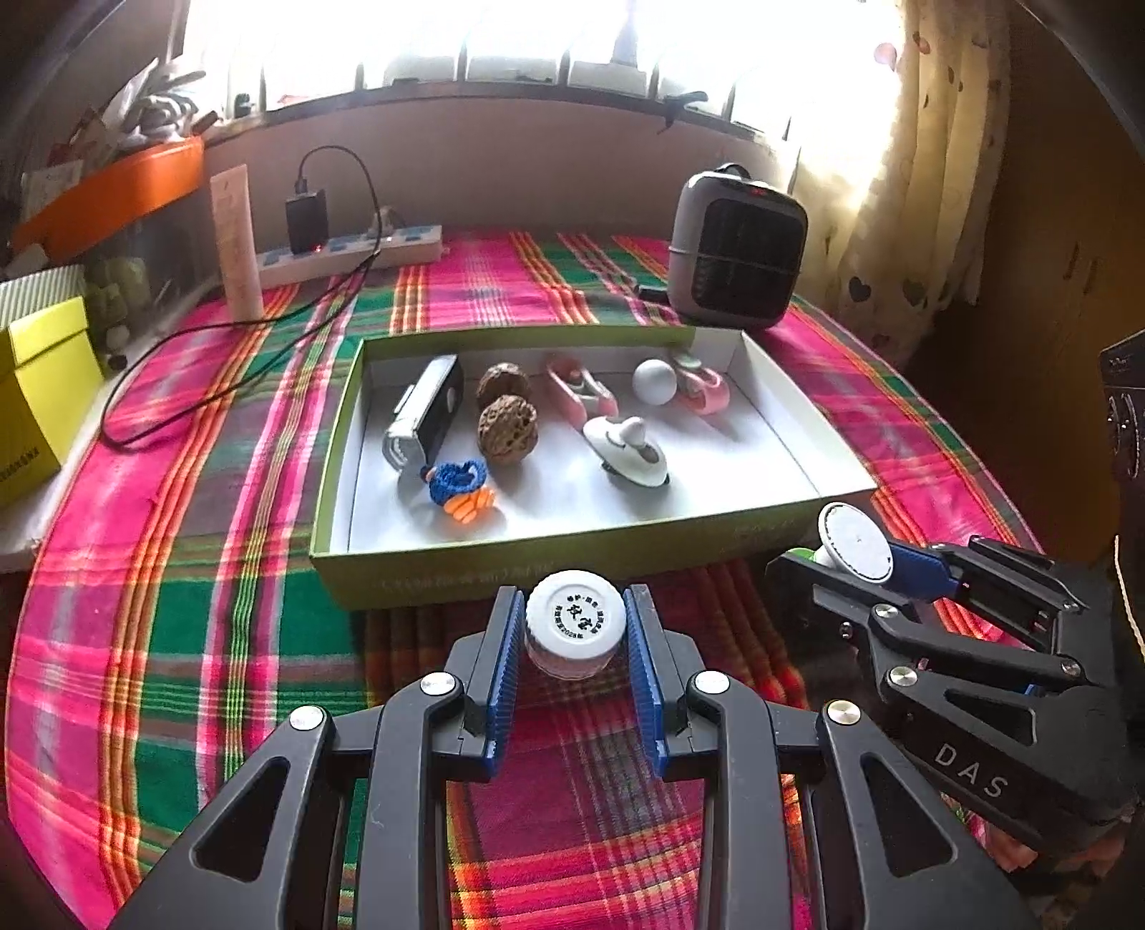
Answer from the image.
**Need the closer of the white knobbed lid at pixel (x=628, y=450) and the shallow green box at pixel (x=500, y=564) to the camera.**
shallow green box

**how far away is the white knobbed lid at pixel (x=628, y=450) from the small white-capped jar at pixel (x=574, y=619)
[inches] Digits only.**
4

